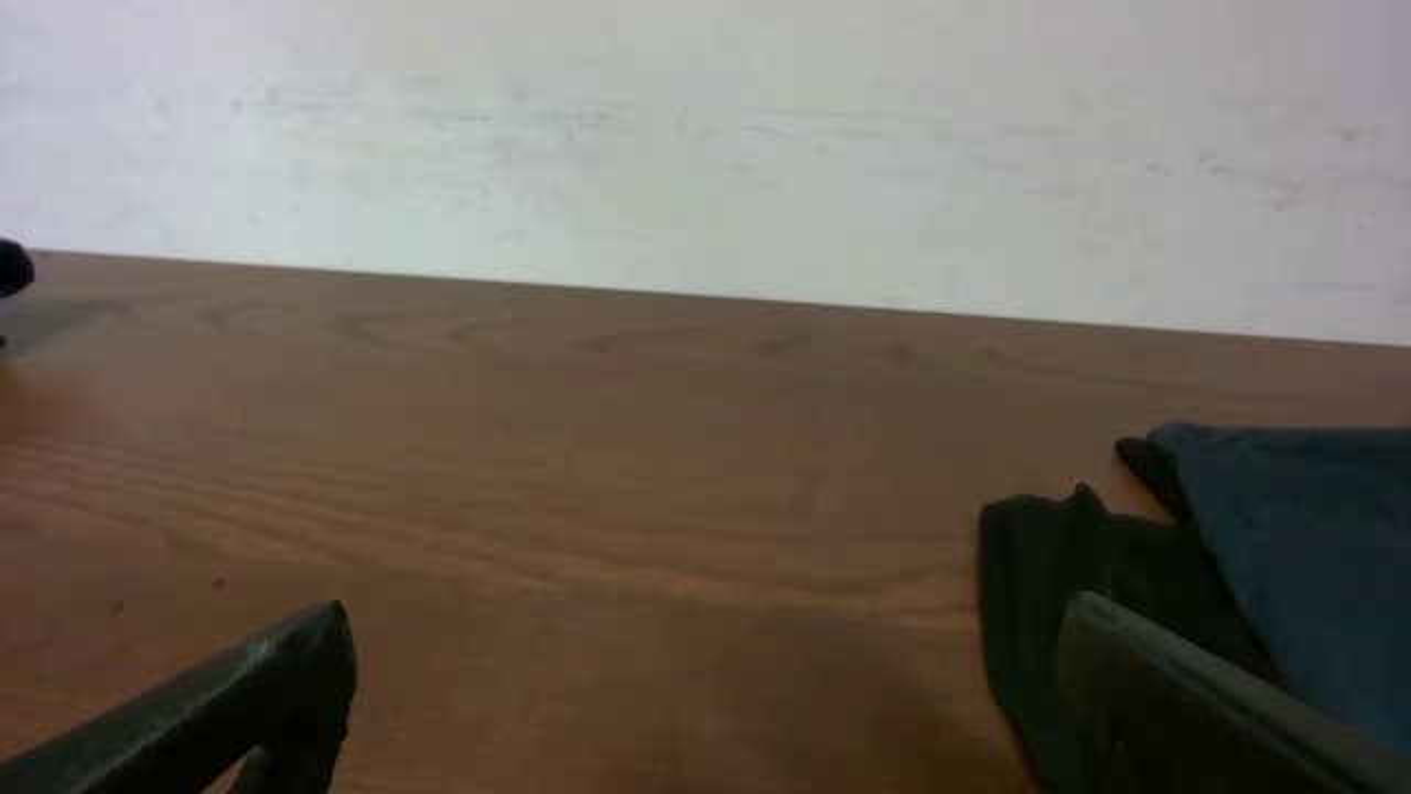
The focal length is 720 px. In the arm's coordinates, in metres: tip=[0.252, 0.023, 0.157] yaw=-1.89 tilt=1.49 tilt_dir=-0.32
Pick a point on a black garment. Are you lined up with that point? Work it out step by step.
Black garment: pixel (1030, 581)
Spot straight below the gripper: below the image
Error right in the image ≈ 0.154 m
Error up in the image ≈ 0.180 m
Image right, in the arm's axes = (cos(yaw), sin(yaw)) = (cos(-1.89), sin(-1.89)) = (-0.314, -0.949)
Image up, in the arm's axes = (-sin(yaw), cos(yaw)) = (0.949, -0.314)
Move = error right * image right + error up * image up = 0.154 * (-0.314, -0.949) + 0.180 * (0.949, -0.314) = (0.122, -0.203) m
Target = tip + move = (0.252, 0.023) + (0.122, -0.203) = (0.374, -0.180) m
Length of the move = sqrt(0.122^2 + (-0.203)^2) = 0.237 m
Lined up (within 0.02 m)? 0.237 >= 0.02, so no
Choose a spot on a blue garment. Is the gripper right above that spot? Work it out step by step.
Blue garment: pixel (1301, 550)
Spot straight below the gripper: below the image
Error right in the image ≈ 0.284 m
Error up in the image ≈ 0.192 m
Image right, in the arm's axes = (cos(yaw), sin(yaw)) = (cos(-1.89), sin(-1.89)) = (-0.314, -0.949)
Image up, in the arm's axes = (-sin(yaw), cos(yaw)) = (0.949, -0.314)
Move = error right * image right + error up * image up = 0.284 * (-0.314, -0.949) + 0.192 * (0.949, -0.314) = (0.093, -0.330) m
Target = tip + move = (0.252, 0.023) + (0.093, -0.330) = (0.345, -0.307) m
Length of the move = sqrt(0.093^2 + (-0.330)^2) = 0.343 m
Lined up (within 0.02 m)? 0.343 >= 0.02, so no
